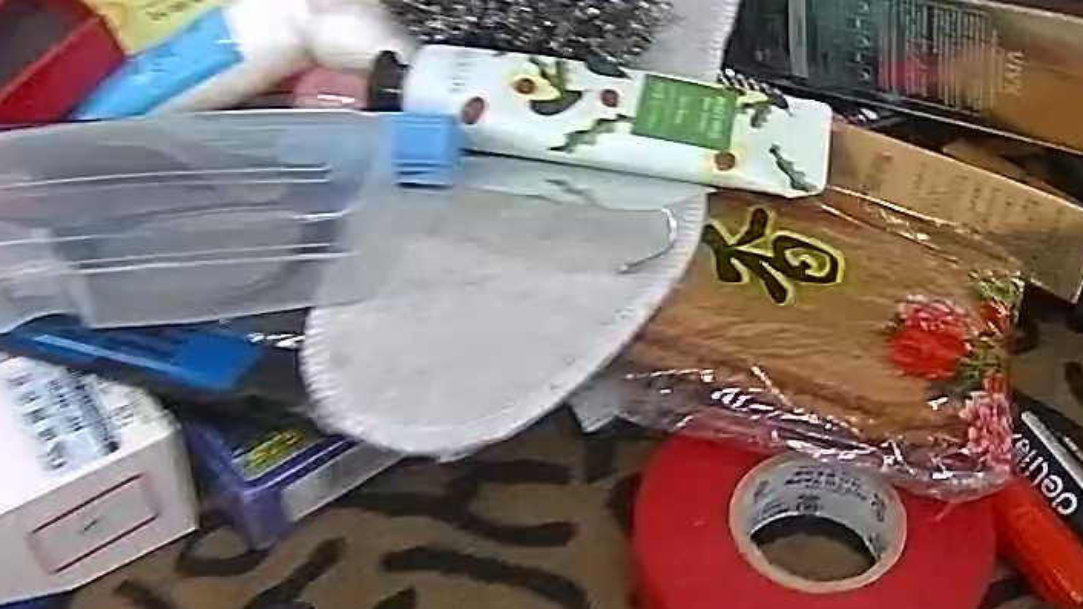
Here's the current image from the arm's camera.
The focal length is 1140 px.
For the red tape roll to be centred across the width of the image, it must move to the left.
As the camera sees it, getting the wrapped packet @ <841, 298> to the white tube @ <626, 114> takes a move of 2 in left, 2 in up and 1 in forward.
Sliding the wrapped packet over to the red tape roll would move it in the image in this vertical direction: down.
